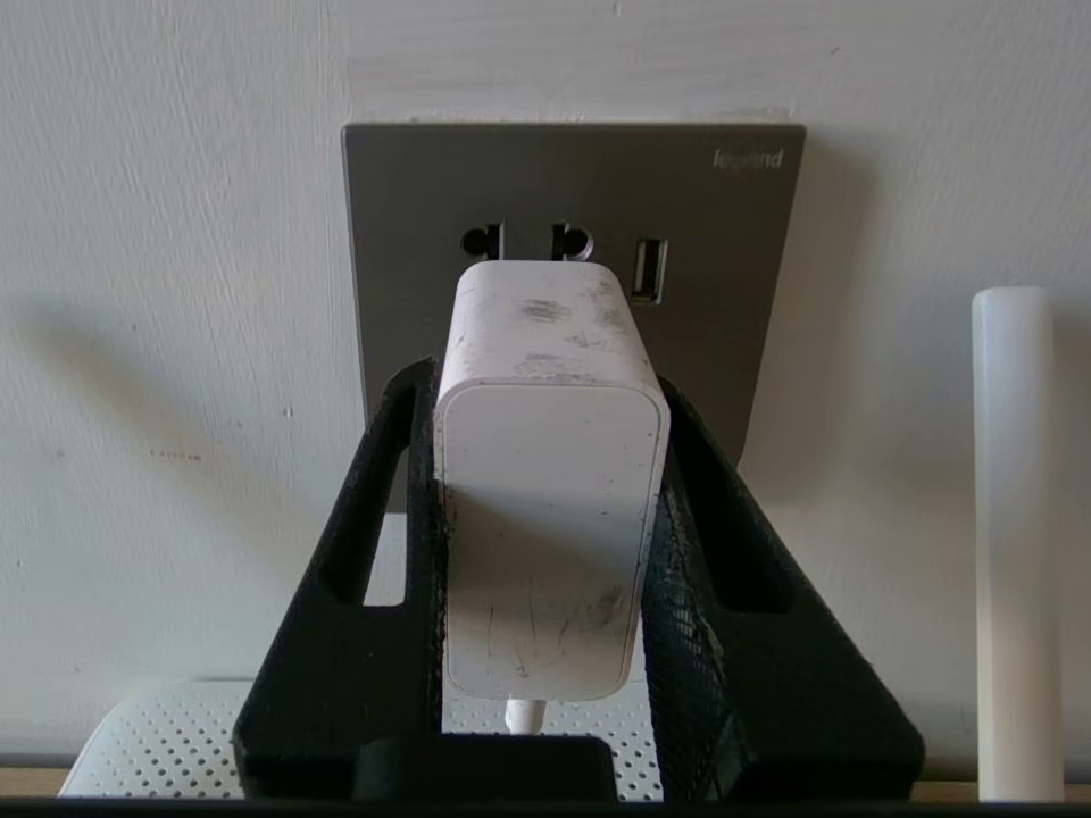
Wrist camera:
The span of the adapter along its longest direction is 0.068 m.
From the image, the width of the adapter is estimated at 0.027 m.
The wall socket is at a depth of 0.139 m.
